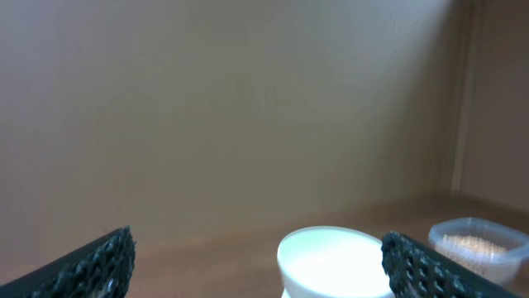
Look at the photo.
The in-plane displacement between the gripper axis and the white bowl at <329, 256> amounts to 11 cm right and 28 cm down.
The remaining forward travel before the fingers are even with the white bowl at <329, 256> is 25 cm.
